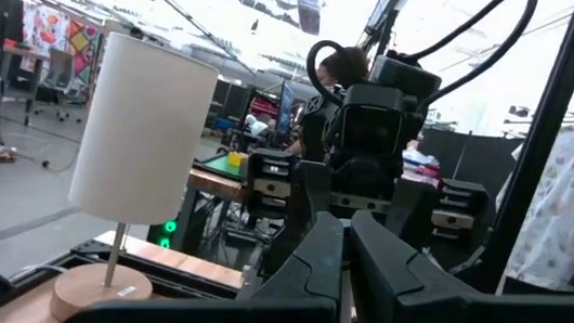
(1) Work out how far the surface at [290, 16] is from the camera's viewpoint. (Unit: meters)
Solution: 4.992 m.
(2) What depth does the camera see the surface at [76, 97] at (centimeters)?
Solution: 563.0 cm.
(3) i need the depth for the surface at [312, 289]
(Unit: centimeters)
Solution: 6.0 cm.
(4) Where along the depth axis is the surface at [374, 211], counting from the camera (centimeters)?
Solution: 27.2 cm.
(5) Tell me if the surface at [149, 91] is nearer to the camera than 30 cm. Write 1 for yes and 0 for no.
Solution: 0
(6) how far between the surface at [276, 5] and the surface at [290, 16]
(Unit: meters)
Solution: 0.240 m.
